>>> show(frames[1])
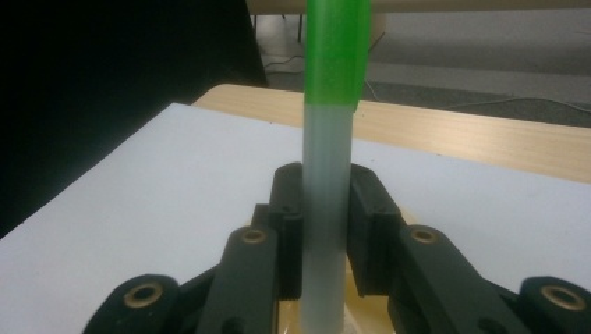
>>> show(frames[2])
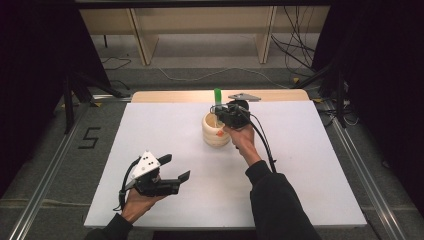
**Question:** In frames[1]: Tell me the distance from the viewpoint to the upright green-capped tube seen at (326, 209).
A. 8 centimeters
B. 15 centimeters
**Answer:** A. 8 centimeters

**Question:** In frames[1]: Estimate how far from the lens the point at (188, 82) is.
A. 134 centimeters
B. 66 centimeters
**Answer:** B. 66 centimeters

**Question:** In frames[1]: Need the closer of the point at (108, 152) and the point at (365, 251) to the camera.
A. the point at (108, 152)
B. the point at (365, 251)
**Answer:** B. the point at (365, 251)

